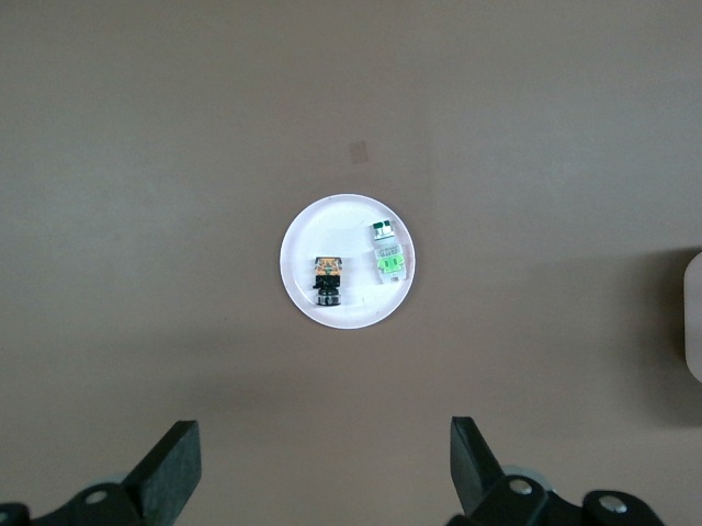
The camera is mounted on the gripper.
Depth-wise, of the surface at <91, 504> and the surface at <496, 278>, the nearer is the surface at <91, 504>.
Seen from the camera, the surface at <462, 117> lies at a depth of 58.0 centimeters.
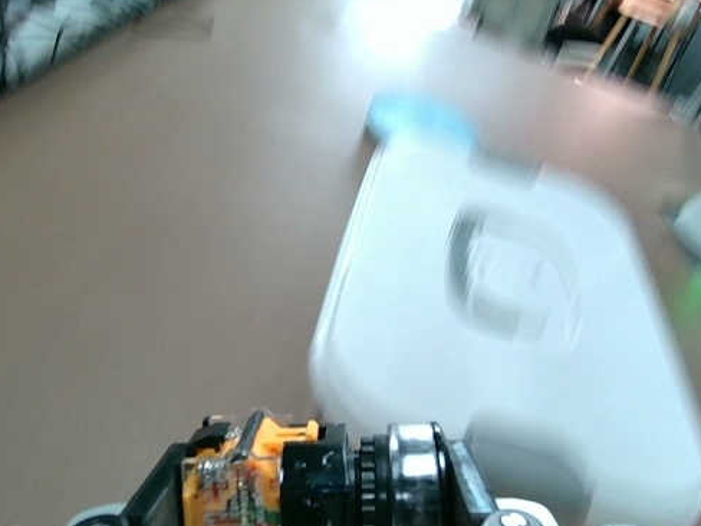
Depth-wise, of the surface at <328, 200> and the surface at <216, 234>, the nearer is the surface at <216, 234>.
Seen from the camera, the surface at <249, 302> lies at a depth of 52.7 centimeters.
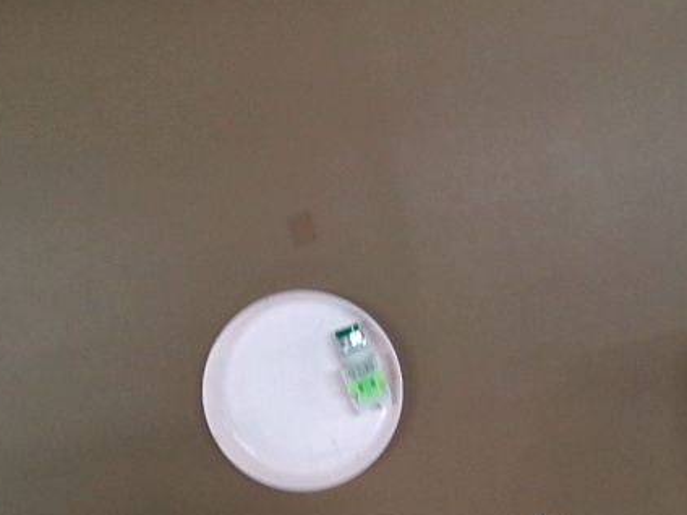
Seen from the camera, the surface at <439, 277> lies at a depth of 60.3 centimeters.
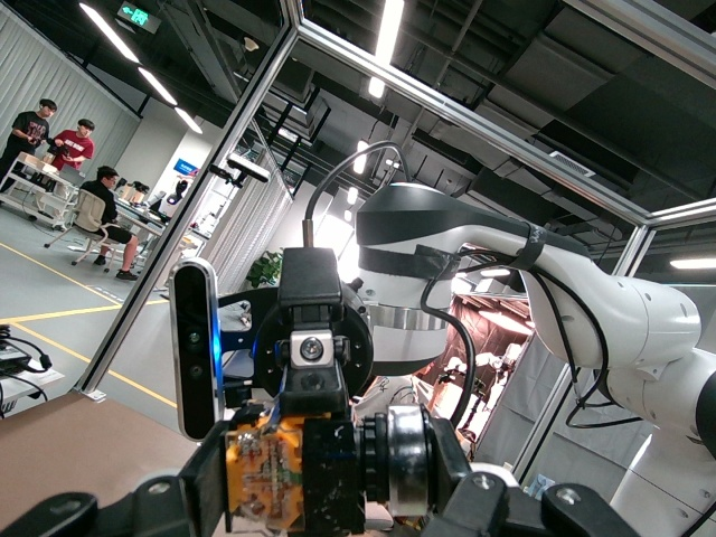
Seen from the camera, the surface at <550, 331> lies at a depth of 47.0 centimeters.
